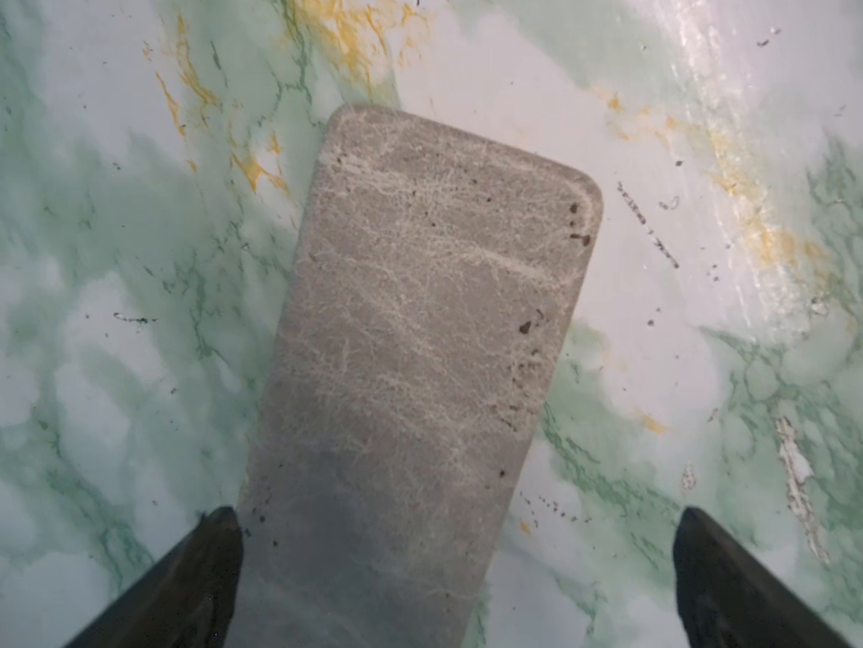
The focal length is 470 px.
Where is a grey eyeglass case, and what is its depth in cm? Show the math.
Location: (430, 320)
Edge pixels: (264, 398), (522, 465)
Span in the image = √((522 - 264)² + (465 - 398)²) = 267 px
Physical span ≈ 6.5 cm
Depth = focal length × physical span / span in the image = 470 × 6.5 / 267 = 11.4 cm
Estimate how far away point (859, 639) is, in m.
0.145
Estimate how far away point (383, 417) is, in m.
0.114
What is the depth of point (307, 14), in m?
0.137
